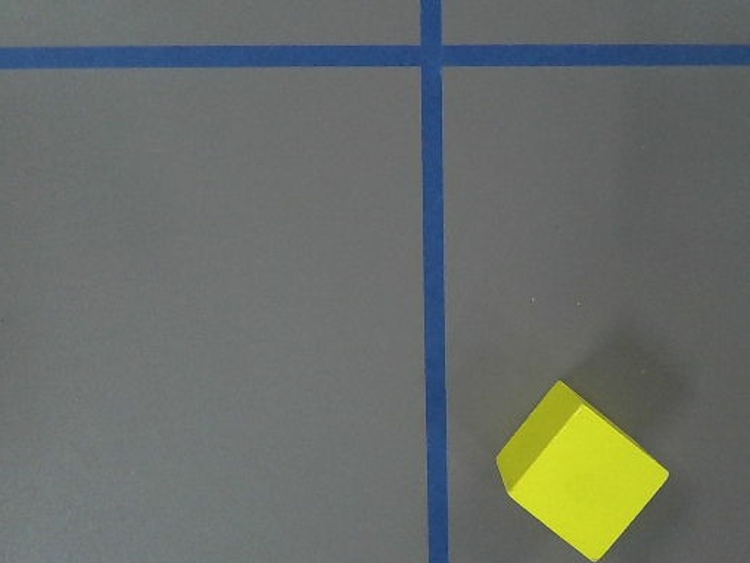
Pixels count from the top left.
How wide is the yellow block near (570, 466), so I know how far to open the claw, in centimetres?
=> 6.5
